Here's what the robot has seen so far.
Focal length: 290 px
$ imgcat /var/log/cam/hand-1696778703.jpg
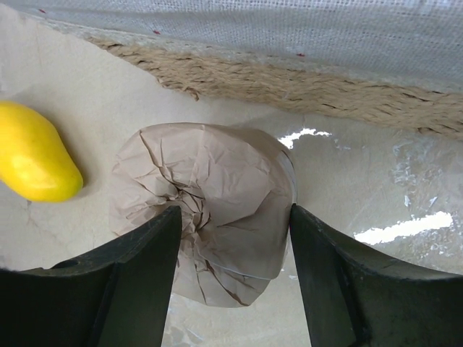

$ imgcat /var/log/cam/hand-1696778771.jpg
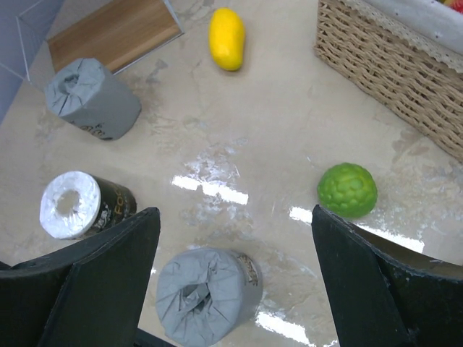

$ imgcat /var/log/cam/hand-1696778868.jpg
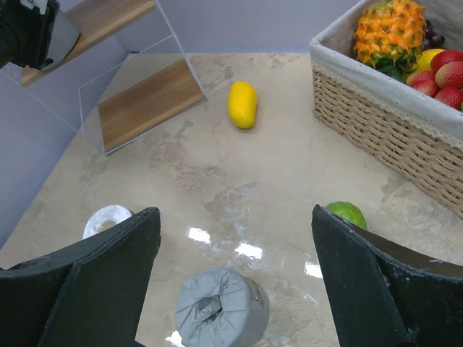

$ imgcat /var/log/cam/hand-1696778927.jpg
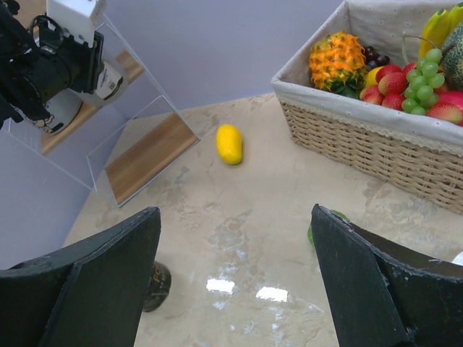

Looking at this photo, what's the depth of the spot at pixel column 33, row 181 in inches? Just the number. 30.2
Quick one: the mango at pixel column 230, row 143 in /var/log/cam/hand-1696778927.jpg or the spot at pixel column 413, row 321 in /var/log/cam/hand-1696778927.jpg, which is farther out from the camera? mango at pixel column 230, row 143 in /var/log/cam/hand-1696778927.jpg
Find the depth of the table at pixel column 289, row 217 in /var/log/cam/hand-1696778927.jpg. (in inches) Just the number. 22.1
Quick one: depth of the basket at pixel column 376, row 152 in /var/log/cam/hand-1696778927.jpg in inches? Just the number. 18.5
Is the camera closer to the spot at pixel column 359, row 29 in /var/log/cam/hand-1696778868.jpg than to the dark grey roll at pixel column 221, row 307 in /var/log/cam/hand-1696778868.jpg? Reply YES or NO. NO
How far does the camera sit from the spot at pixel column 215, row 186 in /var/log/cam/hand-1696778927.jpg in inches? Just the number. 27.0
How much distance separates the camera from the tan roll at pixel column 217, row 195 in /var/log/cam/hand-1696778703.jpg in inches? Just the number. 5.4
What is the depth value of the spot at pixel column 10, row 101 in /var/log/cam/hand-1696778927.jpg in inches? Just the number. 13.5
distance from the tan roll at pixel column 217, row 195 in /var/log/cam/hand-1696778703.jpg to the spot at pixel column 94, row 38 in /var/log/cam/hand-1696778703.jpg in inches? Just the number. 3.5
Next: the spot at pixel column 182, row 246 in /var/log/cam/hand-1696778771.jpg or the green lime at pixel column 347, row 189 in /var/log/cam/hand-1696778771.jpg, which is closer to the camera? green lime at pixel column 347, row 189 in /var/log/cam/hand-1696778771.jpg
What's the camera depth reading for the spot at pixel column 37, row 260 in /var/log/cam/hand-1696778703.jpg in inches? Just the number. 12.7
